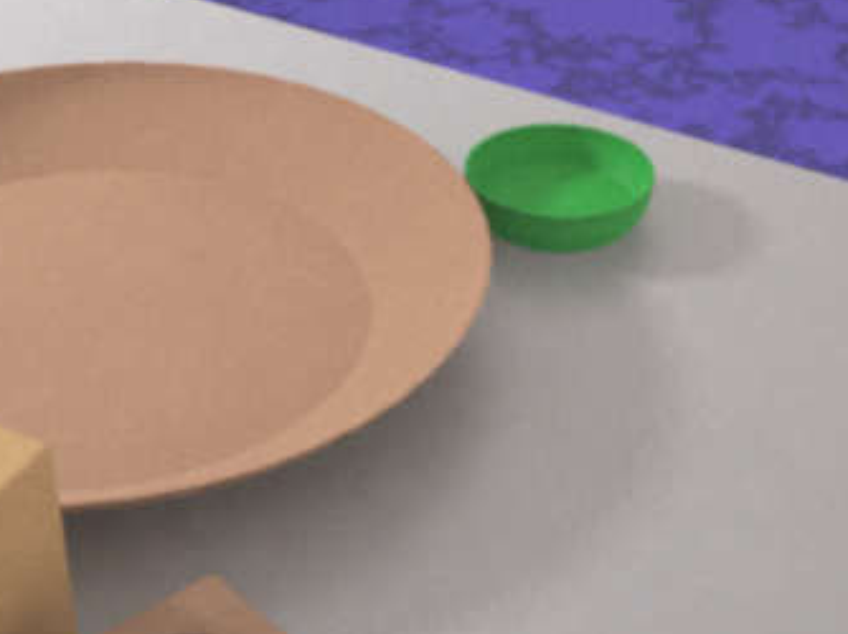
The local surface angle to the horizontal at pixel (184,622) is 2 deg.
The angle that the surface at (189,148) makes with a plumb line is 62 deg.
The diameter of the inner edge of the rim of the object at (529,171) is 68 millimetres.
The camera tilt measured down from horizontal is 34 deg.
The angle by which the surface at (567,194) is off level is 0 deg.
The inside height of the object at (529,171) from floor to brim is 15 millimetres.
